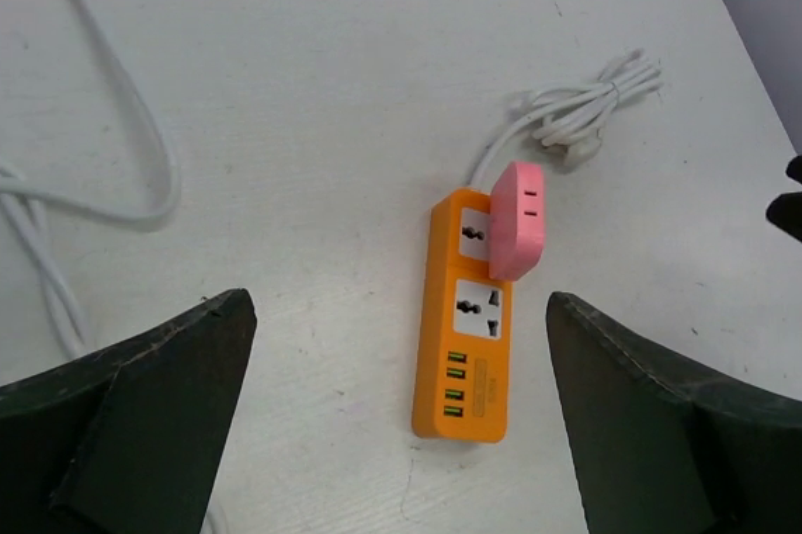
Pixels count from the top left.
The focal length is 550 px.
**How far should the jaws open to grab the power strip at (467,307)?
A) 0.055m B) 0.036m C) 0.129m D) 0.084m**
A

**What length does the pink plug adapter at (517,196) have?
A) 0.070m B) 0.043m C) 0.113m D) 0.027m**
A

**The length of the power strip at (467,307) is what?
A) 0.291m B) 0.152m C) 0.080m**
B

